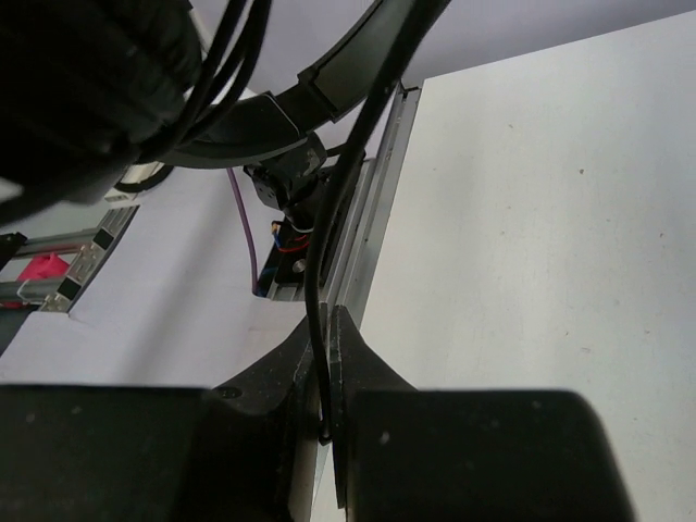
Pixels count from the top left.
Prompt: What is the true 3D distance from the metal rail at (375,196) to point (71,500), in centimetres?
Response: Somewhere around 55.1 centimetres.

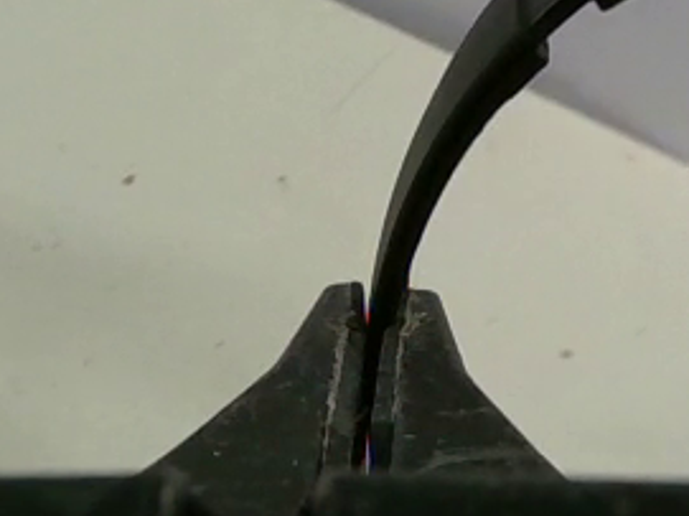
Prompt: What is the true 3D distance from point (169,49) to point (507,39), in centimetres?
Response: Somewhere around 52.3 centimetres.

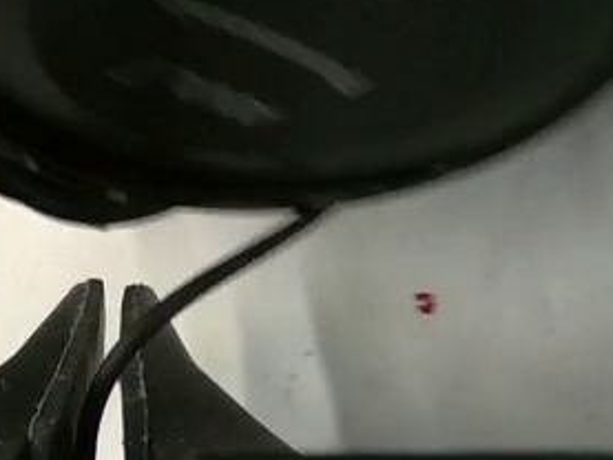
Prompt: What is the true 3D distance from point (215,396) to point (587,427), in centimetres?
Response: Somewhere around 5.9 centimetres.

